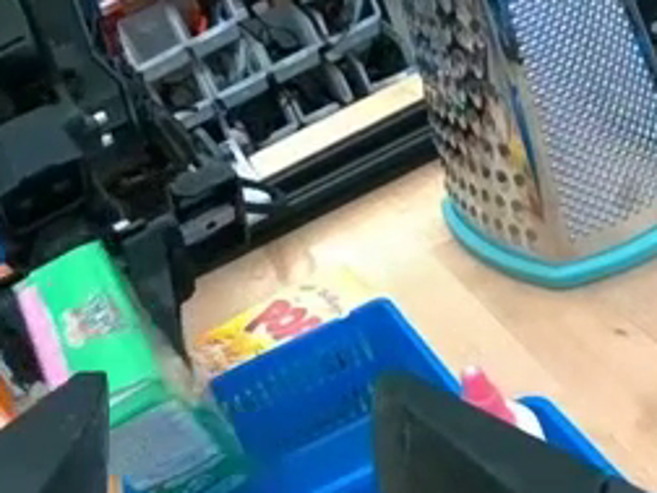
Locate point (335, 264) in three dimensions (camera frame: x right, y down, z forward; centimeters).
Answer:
(0.2, 1.3, 59.8)

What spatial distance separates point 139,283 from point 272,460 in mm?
128

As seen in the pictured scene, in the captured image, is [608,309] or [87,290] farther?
[608,309]

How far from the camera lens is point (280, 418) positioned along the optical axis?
43.7 cm

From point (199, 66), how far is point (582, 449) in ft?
6.56

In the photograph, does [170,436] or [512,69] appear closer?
[170,436]

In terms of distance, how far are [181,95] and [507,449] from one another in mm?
2246

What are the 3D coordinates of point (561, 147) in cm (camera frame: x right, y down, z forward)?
(11.5, -5.0, 45.9)

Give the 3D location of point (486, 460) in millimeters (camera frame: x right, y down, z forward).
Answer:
(14, 20, 81)

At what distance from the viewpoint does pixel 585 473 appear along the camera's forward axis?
7.9 cm

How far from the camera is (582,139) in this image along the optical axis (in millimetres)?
458

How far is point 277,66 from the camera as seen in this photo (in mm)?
2243

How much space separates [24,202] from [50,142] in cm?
2.9

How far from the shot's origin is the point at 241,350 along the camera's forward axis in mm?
464

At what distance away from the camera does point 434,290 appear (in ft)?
1.73

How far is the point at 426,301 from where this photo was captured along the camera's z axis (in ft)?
1.71

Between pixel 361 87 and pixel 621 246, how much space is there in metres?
1.92

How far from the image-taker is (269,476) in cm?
43.4

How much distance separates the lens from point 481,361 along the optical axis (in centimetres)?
45.9

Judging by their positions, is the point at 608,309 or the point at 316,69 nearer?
the point at 608,309

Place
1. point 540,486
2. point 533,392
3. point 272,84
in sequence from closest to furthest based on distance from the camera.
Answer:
point 540,486, point 533,392, point 272,84

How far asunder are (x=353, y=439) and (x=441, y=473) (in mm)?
359

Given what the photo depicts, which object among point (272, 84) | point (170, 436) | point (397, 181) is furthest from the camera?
point (272, 84)
